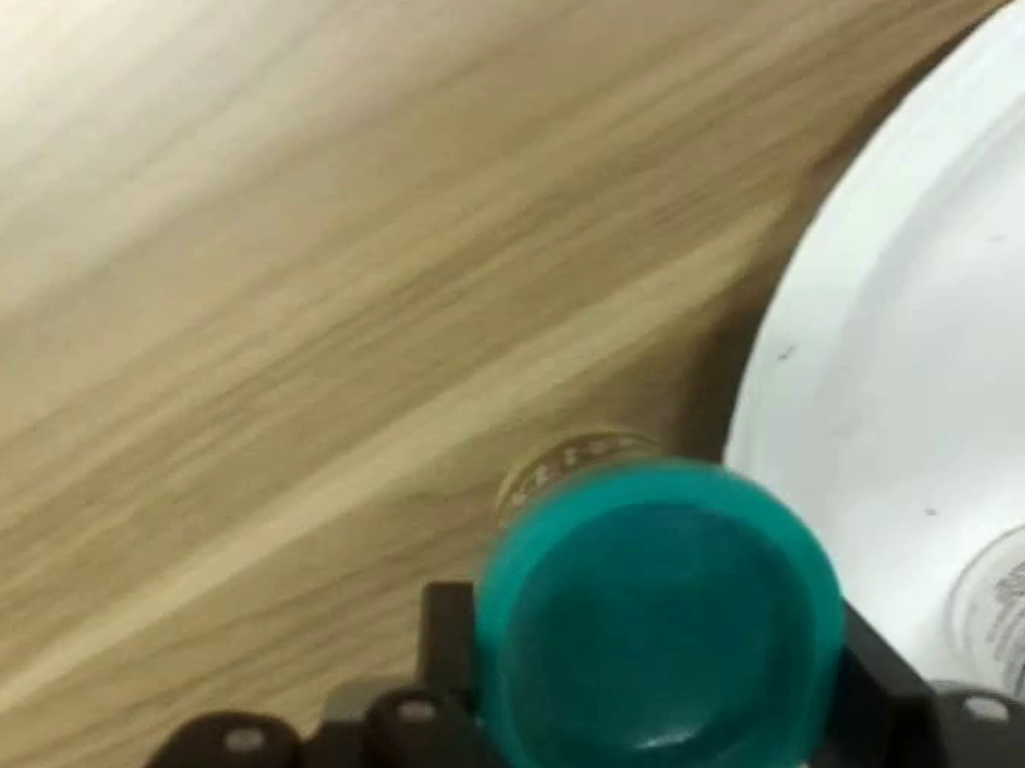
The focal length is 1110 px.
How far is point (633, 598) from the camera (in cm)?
15.0
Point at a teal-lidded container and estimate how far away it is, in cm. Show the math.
Position in the image: (658, 633)
Endpoints: (477, 594), (830, 685)
Apparent span = √((830 - 477)² + (685 - 594)²) = 365 px
Real span ≈ 4.9 cm
Distance from the camera = focal length · real span / apparent span = 1110 · 4.9 / 365 = 14.9 cm
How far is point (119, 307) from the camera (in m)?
0.241
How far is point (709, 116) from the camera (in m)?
0.224
